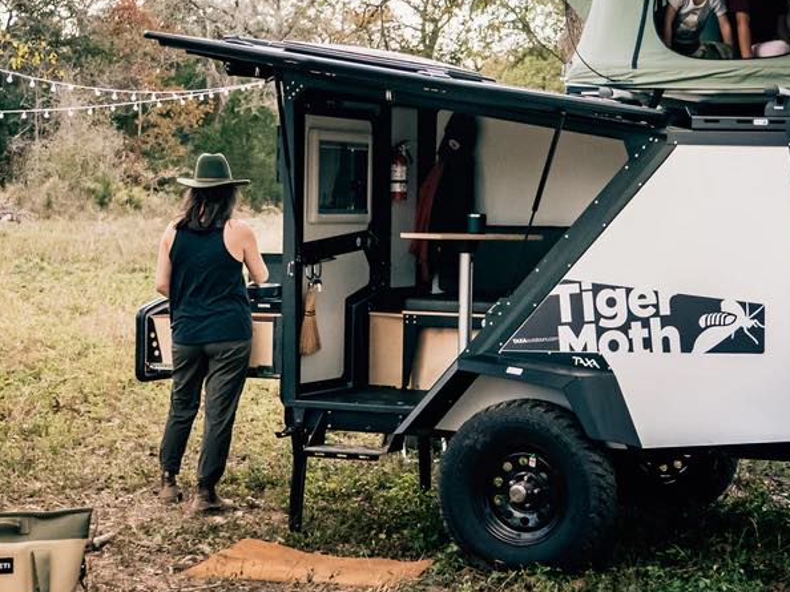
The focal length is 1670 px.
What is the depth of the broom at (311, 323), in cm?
910.2
